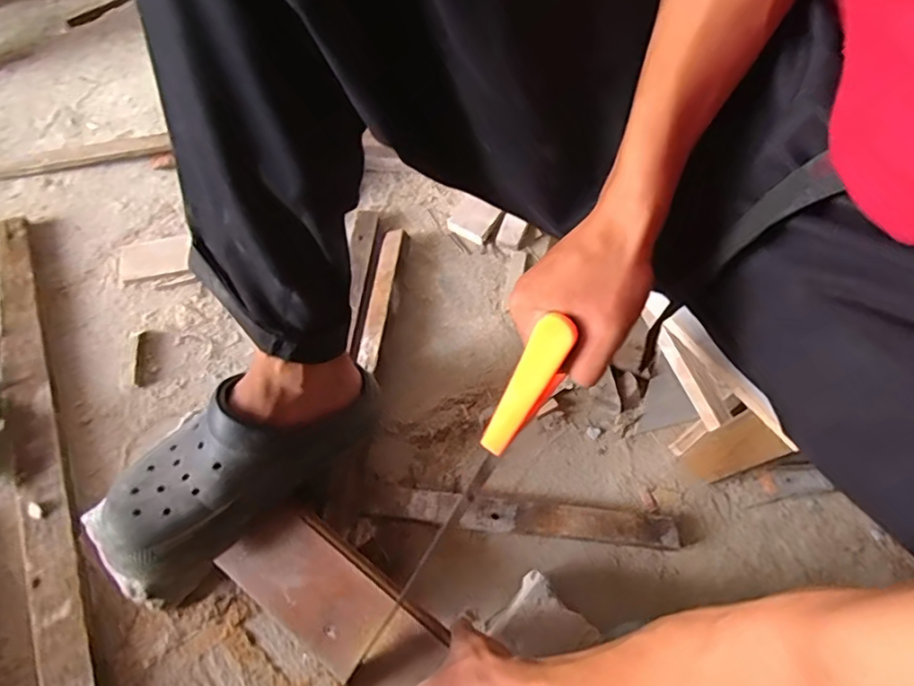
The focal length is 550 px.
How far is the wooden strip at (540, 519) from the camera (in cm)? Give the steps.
Opposite edges: (364, 499), (677, 530)
Real size ≈ 34.0 cm
Size in pixels = √((677 − 364)² + (530 − 499)²) = 315 px
Depth = focal length × real size ÷ size in pixels = 550 × 34.0 ÷ 315 = 59.4 cm
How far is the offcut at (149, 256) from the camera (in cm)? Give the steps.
Opposite edges: (117, 265), (188, 253)
Real size ≈ 9.8 cm
Size in pixels = √((188 − 117)² + (265 − 253)²) = 72 px
Depth = focal length × real size ÷ size in pixels = 550 × 9.8 ÷ 72 = 74.9 cm
